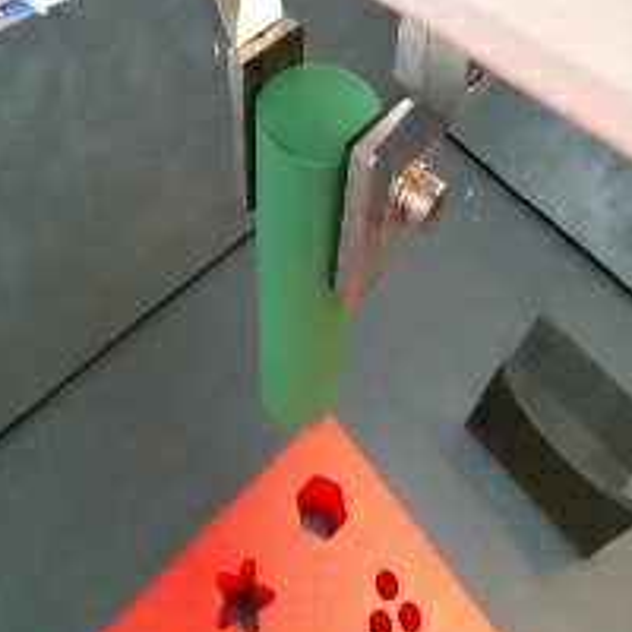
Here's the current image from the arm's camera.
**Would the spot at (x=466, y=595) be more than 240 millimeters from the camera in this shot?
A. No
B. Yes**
B

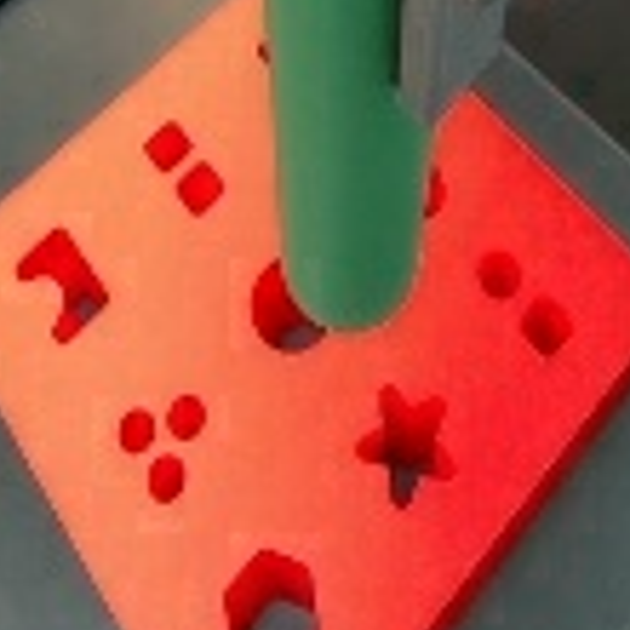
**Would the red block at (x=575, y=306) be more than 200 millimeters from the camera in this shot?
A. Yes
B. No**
A

